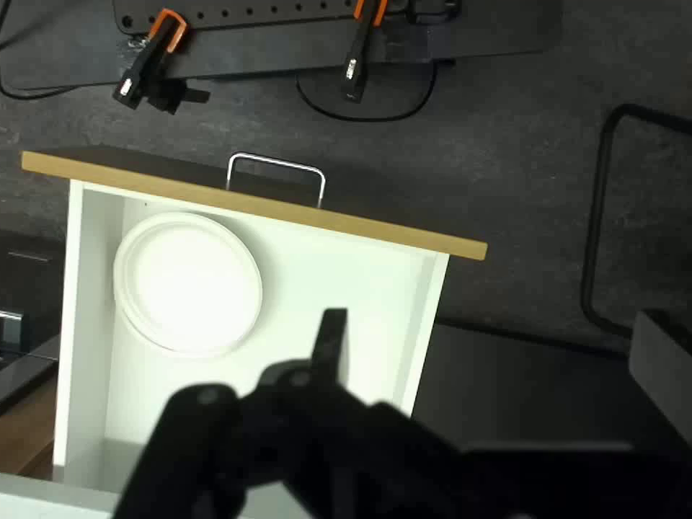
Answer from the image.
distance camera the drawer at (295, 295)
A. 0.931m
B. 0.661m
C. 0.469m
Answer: B
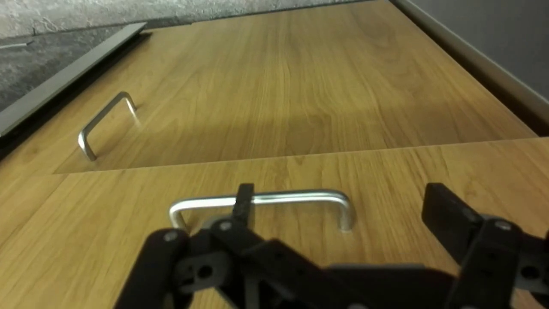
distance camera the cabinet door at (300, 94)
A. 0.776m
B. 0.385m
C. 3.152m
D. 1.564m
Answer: B
